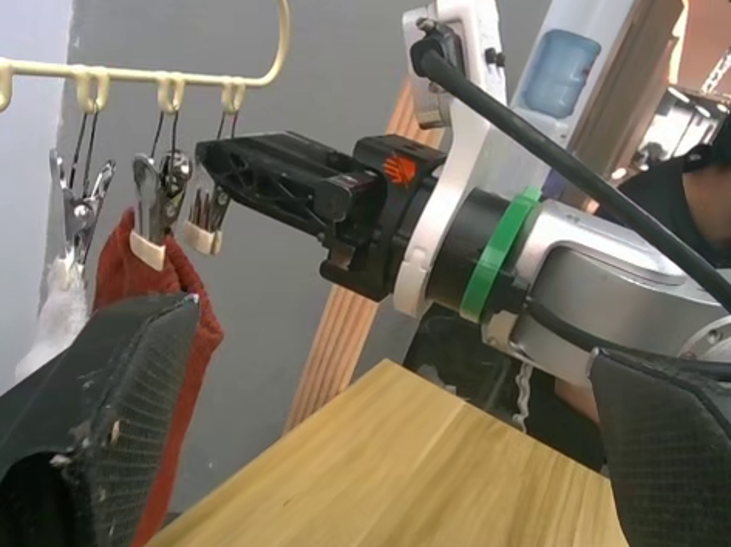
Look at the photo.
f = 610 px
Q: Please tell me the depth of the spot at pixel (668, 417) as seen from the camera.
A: 83 millimetres, roughly.
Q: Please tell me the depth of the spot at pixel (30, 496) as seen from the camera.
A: 60 millimetres, roughly.
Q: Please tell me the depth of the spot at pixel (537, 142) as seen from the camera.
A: 163 millimetres, roughly.
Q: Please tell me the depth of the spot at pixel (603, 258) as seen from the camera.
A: 207 millimetres, roughly.
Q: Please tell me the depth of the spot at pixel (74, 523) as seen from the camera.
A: 61 millimetres, roughly.
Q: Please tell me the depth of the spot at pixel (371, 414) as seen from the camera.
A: 555 millimetres, roughly.
